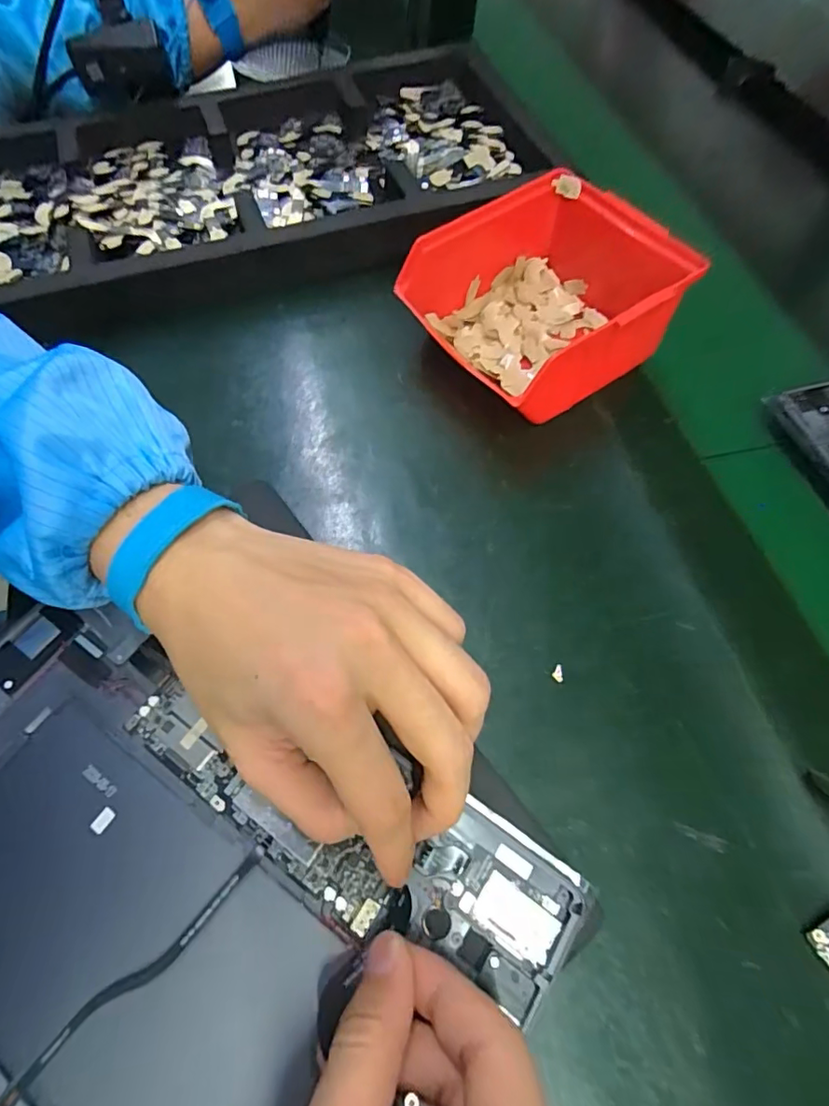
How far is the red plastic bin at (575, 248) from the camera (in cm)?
32.5
